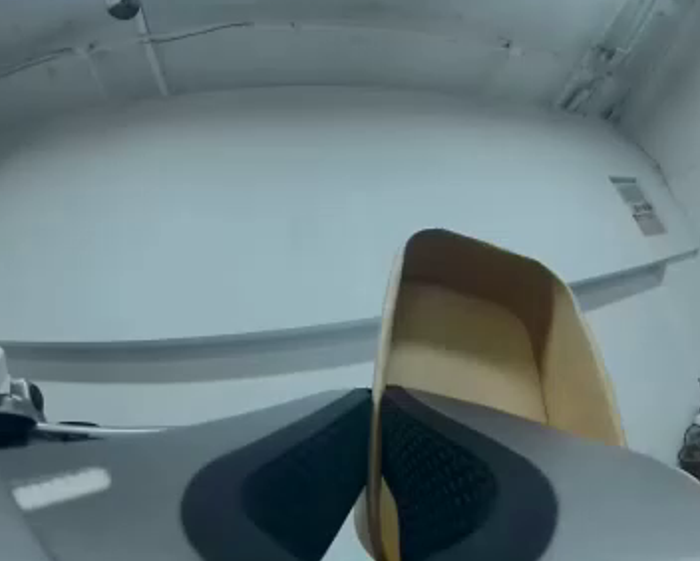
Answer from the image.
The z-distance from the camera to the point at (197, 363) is 124.1cm.
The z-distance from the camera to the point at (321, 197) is 142.4cm.
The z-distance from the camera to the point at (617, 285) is 153.3cm.
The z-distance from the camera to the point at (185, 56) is 145.9cm.
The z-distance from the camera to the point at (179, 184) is 140.8cm.
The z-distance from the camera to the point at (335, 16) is 142.9cm.
